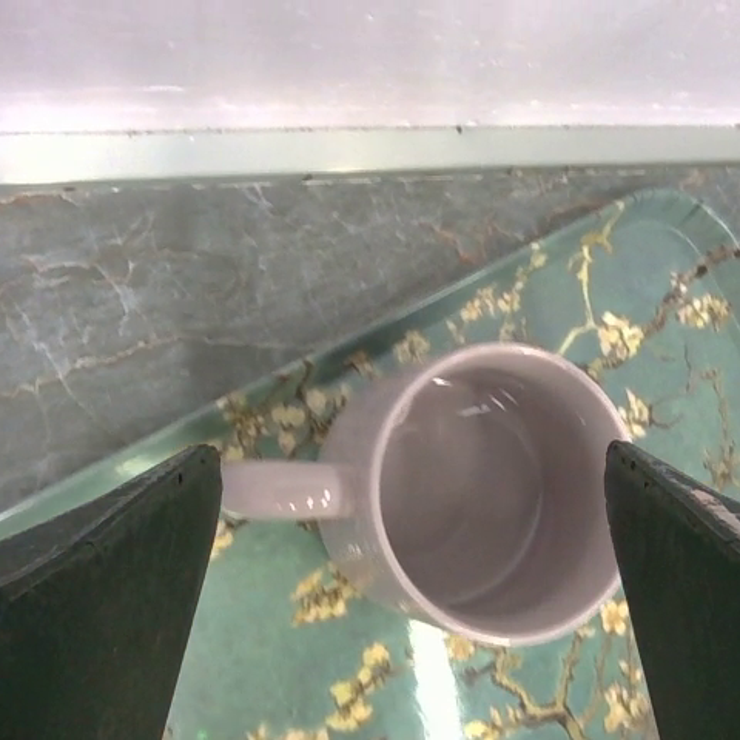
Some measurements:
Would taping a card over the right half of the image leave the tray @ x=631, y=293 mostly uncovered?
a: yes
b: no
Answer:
b: no
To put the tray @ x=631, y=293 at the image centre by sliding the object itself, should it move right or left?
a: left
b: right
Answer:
a: left
